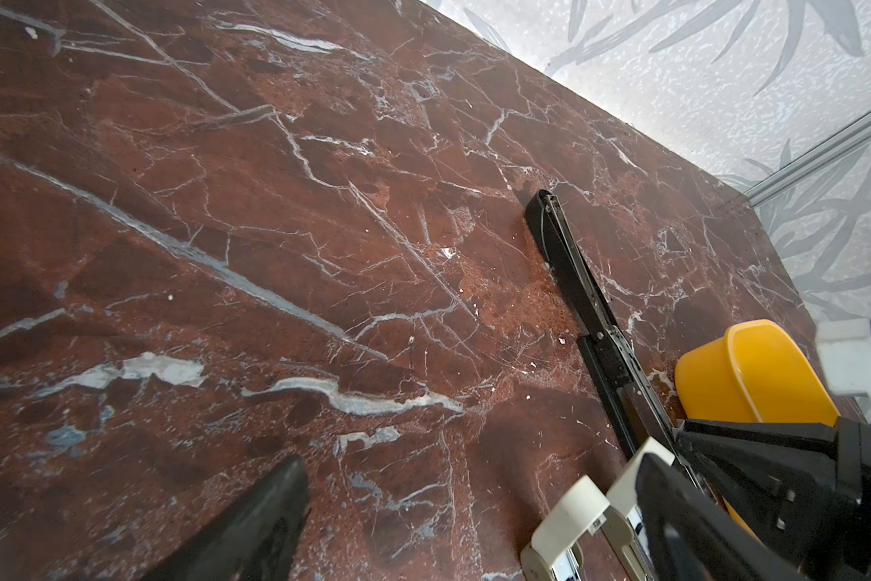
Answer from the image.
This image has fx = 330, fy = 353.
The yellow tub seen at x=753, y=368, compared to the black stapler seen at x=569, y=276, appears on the right side in the image.
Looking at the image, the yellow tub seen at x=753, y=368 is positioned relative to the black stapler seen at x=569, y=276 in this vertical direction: down.
